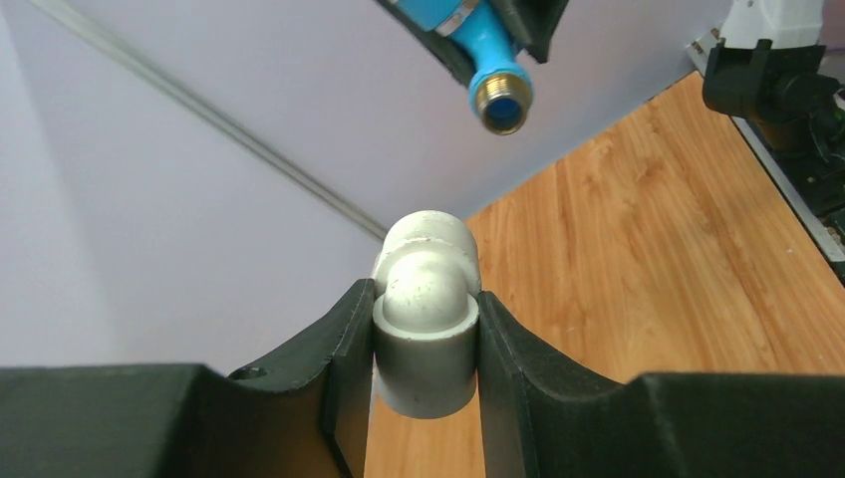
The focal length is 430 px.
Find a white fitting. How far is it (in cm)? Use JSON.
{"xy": [426, 274], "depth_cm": 12.8}
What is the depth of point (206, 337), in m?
0.705
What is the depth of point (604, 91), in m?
0.769
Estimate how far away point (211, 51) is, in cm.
80.5
